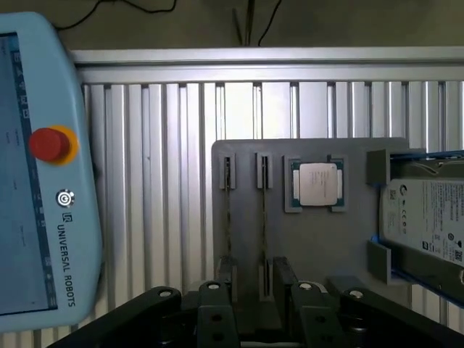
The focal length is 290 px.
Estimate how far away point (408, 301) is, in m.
0.301
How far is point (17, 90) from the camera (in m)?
0.261
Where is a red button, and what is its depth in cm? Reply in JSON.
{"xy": [48, 144], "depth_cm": 24.3}
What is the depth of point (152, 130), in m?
0.306
